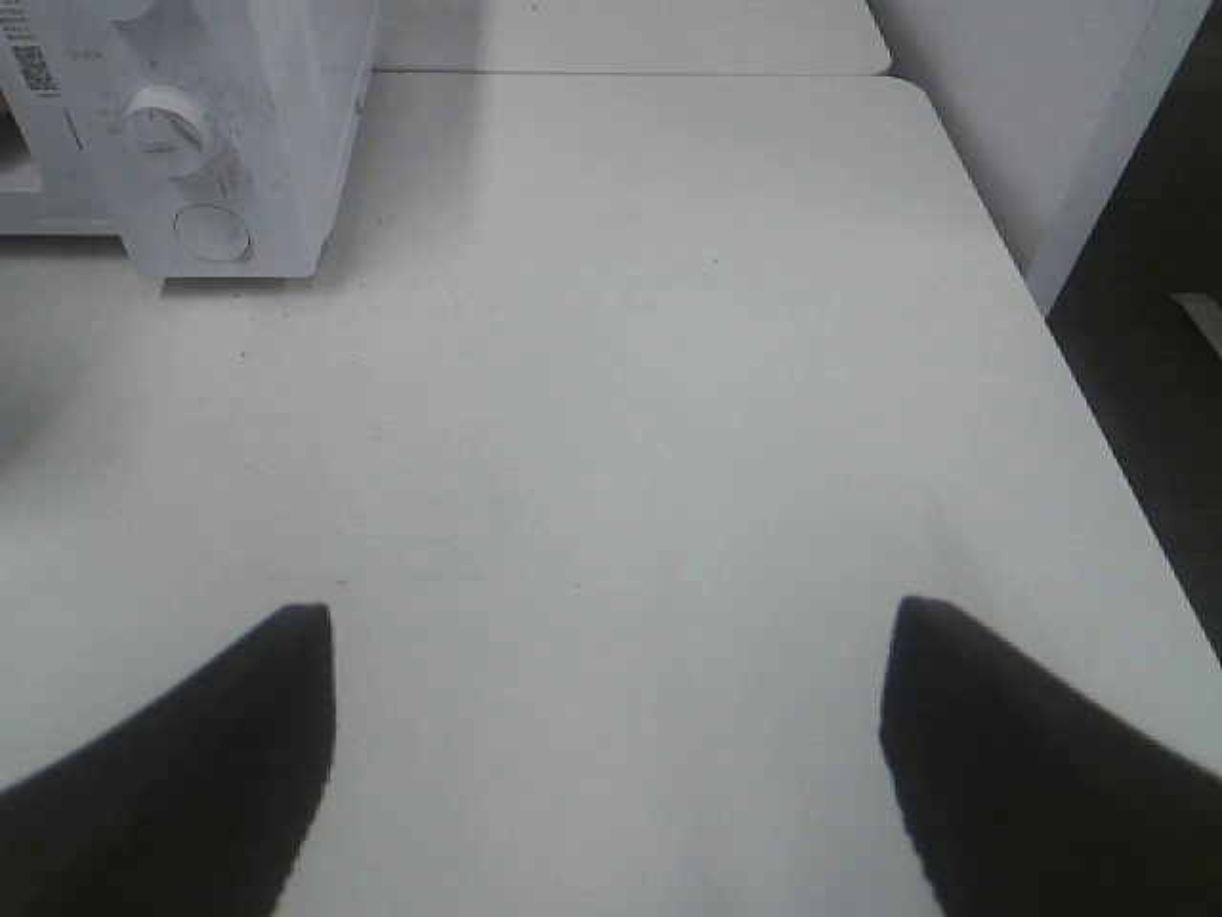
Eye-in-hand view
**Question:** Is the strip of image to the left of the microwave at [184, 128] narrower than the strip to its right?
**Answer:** yes

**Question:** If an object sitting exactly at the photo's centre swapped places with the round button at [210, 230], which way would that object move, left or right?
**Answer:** left

